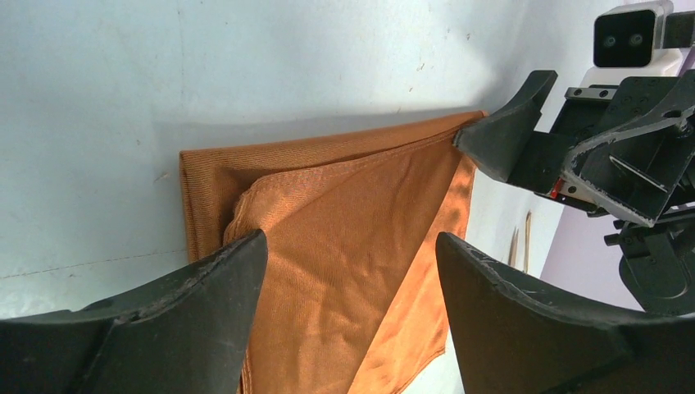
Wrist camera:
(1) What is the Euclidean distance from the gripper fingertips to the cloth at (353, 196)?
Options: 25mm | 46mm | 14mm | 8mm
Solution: 46mm
